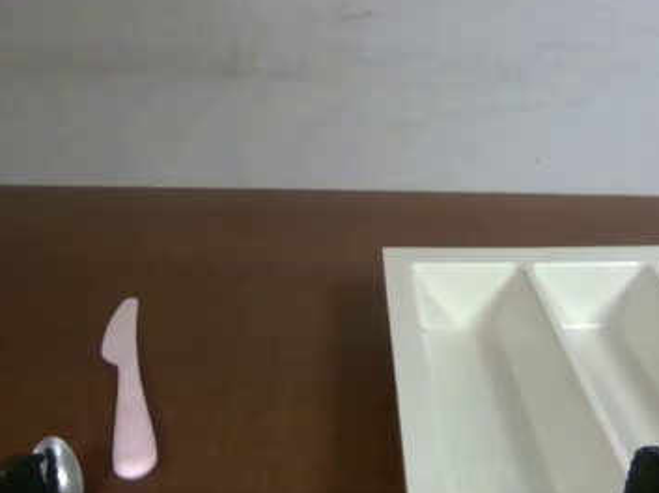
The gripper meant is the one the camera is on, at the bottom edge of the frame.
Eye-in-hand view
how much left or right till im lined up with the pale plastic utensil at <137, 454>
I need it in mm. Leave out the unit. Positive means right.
-105

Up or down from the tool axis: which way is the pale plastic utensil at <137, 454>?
down

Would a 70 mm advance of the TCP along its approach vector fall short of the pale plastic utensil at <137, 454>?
Yes.

